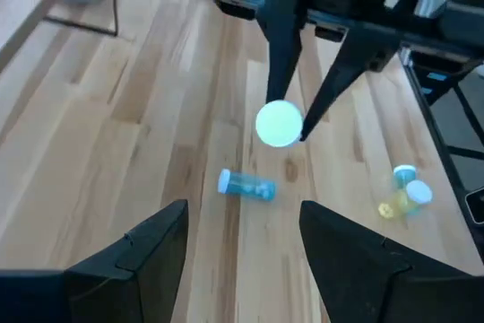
Does the gripper lie to the right of the cap at [280, 125] in the frame? Return a boolean.
=> false
What is the camera-frame offset (left/right, up/down, forward/back) of the blue bottle at [246, 187] relative to the cap at [280, 125]? (in millimetres) No need to be exact.
=> left by 7 mm, then down by 49 mm, then forward by 157 mm
